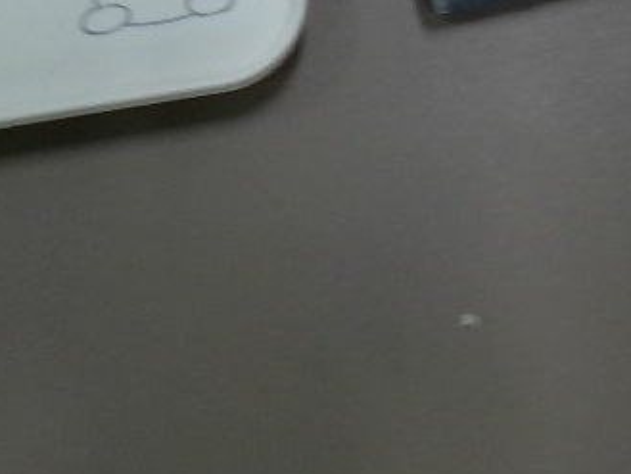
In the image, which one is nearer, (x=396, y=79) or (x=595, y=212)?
(x=595, y=212)

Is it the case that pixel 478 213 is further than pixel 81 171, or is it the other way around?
pixel 81 171

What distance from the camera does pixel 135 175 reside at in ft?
1.12

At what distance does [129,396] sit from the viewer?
1.057ft

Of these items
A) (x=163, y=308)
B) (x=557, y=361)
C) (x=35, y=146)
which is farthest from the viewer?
(x=35, y=146)

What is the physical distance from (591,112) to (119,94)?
17.6 centimetres

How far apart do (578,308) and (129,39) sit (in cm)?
19.8

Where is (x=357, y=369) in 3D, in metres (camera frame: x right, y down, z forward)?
(0.015, 0.047, 0.313)

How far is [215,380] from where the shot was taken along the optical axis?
319 millimetres

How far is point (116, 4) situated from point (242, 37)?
53 mm

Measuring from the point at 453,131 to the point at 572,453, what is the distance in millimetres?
124

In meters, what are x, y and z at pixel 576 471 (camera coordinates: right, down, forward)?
(0.089, 0.080, 0.294)

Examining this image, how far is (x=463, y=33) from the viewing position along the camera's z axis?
0.34 metres

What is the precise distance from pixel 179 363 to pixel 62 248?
0.06 meters

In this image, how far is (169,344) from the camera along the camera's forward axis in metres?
0.33

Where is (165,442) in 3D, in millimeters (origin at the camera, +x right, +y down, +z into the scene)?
(-52, 73, 316)

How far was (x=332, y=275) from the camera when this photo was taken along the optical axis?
12.68 inches

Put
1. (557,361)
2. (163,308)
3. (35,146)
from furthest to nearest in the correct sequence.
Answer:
(35,146), (163,308), (557,361)

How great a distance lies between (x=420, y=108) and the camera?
332mm

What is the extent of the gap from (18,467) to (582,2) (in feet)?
0.88

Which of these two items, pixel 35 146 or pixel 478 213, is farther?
pixel 35 146

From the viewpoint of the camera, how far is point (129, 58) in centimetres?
35.1

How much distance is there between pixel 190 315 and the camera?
12.83 inches
